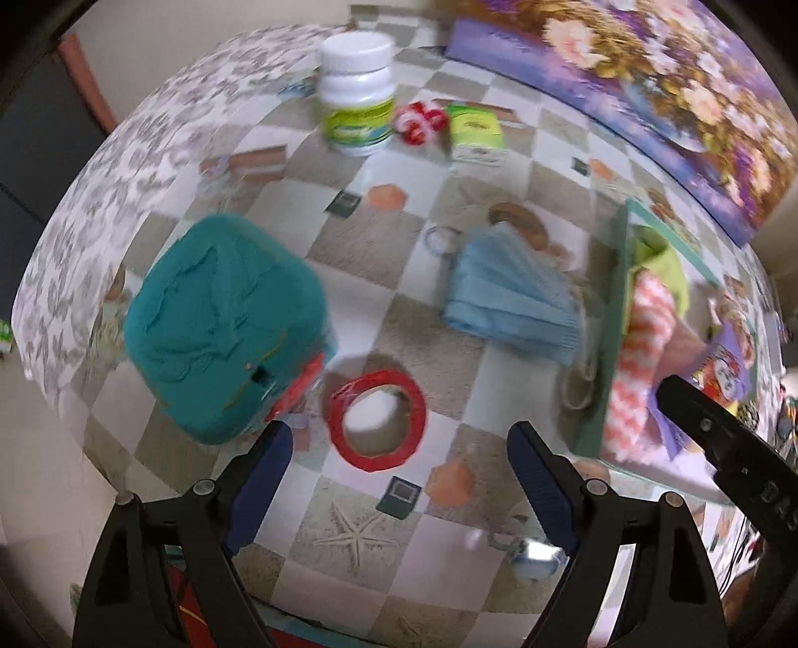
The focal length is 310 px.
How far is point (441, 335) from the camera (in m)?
0.191
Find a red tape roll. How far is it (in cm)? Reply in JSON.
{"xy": [344, 397], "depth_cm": 16.4}
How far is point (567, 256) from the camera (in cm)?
21.1
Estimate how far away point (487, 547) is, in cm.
16.1
